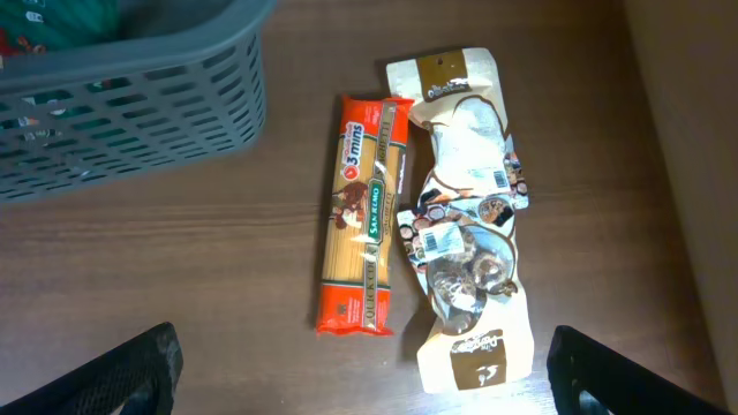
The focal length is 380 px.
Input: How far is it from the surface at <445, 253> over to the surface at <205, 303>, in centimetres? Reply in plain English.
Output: roughly 29.5 cm
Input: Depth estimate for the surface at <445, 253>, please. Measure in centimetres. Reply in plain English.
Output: It's roughly 46.1 cm from the lens.
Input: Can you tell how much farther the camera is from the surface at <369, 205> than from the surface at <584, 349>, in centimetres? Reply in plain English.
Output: The surface at <369, 205> is 37.0 cm farther back.
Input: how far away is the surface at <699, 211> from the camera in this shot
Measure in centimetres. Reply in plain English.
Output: Roughly 51.0 cm from the viewpoint.
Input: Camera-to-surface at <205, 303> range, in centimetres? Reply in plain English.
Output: Looks like 44.4 cm.
